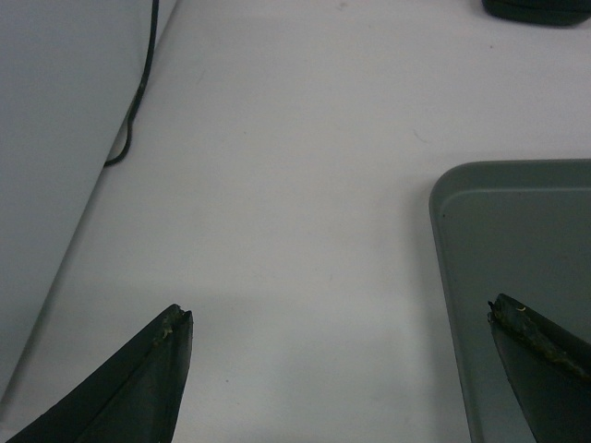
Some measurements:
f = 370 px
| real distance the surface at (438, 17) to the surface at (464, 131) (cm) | 15.4 |
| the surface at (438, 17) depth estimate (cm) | 34.6 |
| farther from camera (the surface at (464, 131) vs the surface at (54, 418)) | surface at (464, 131) |
